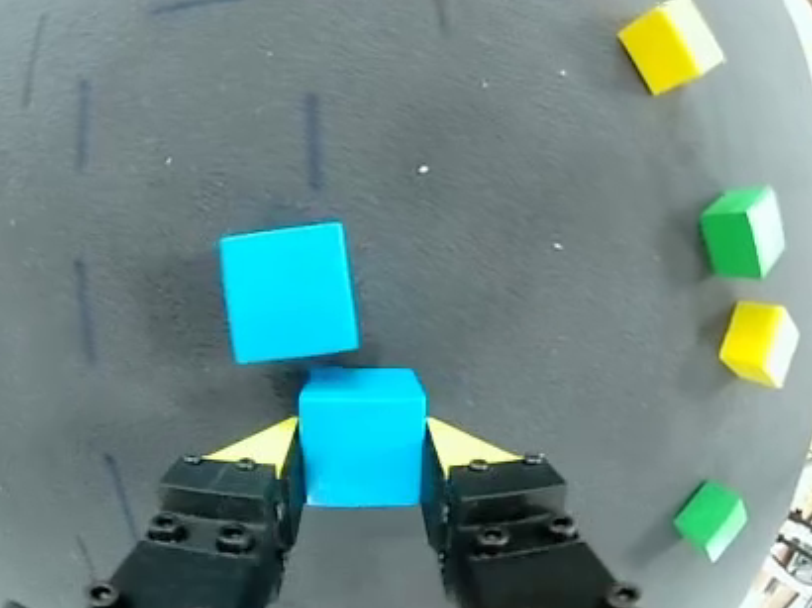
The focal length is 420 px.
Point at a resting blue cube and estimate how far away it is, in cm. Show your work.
Location: (288, 290)
Opposite edges: (279, 228), (297, 358)
Apparent span = √((297 − 279)² + (358 − 228)²) = 131 px
Physical span ≈ 3.0 cm
Distance from the camera = focal length × physical span ÷ apparent span = 420 × 3.0 ÷ 131 = 9.6 cm
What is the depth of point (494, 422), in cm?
13.0
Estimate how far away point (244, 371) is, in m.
0.12
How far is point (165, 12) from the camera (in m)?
0.12
